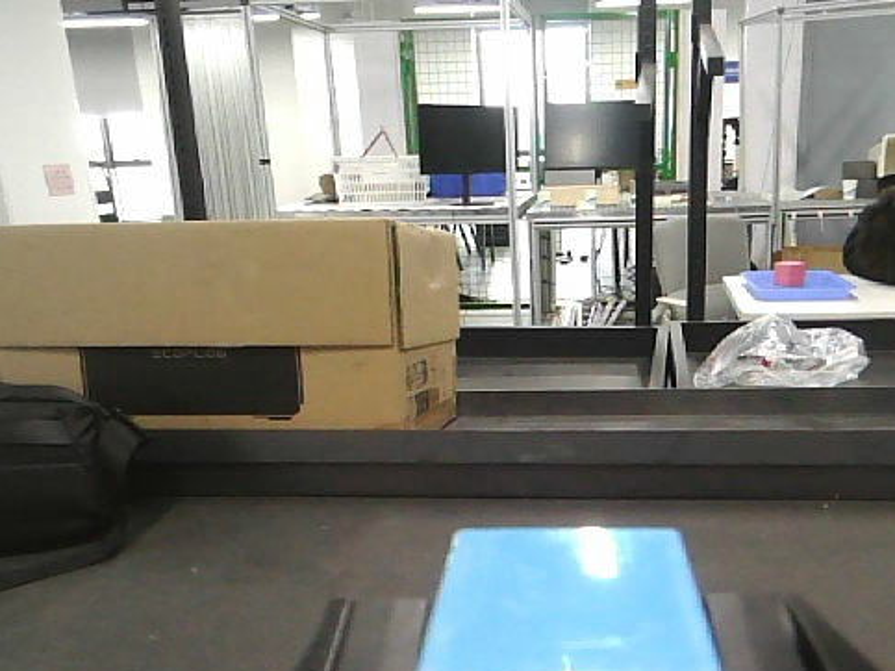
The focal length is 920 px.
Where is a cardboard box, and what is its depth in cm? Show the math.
Position in the image: (275, 323)
Edges: (214, 223), (214, 427)
Span in the image = 427 - 223 = 204 px
Actual span ≈ 21.4 cm
Distance from the camera = focal length × actual span / span in the image = 920 × 21.4 / 204 = 96.5 cm
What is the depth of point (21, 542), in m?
0.86
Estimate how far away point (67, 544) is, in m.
0.88
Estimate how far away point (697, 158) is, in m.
1.78
